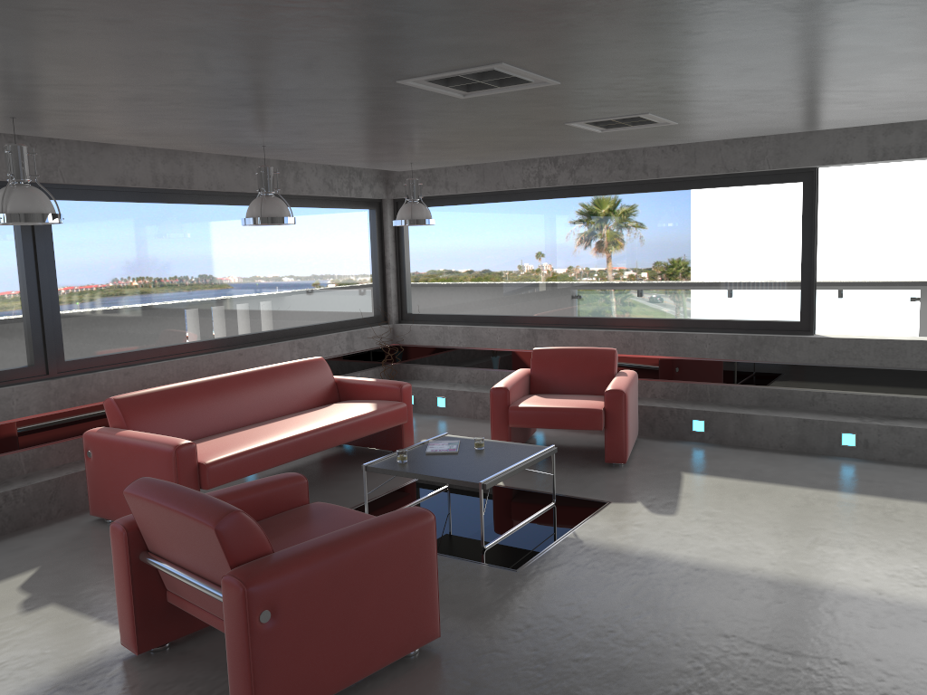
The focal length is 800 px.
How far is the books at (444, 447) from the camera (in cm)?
585.8
